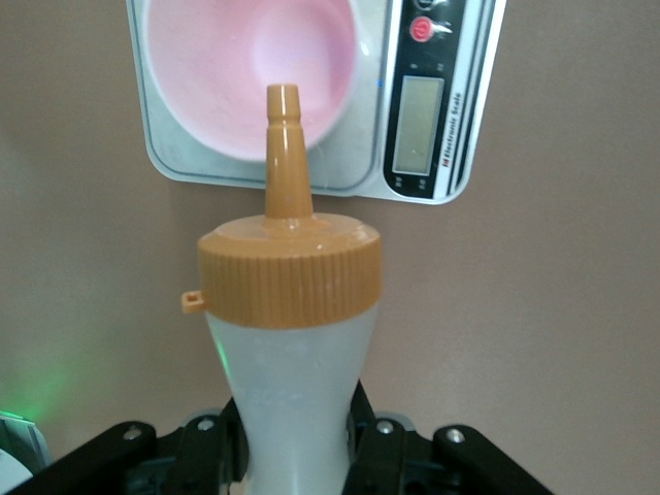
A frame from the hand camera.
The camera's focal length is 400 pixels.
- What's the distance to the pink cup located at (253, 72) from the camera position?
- 8.3 inches.
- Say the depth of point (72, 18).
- Looks like 10.3 inches.
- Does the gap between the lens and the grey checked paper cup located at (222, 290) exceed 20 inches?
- This photo doesn't show any grey checked paper cup.
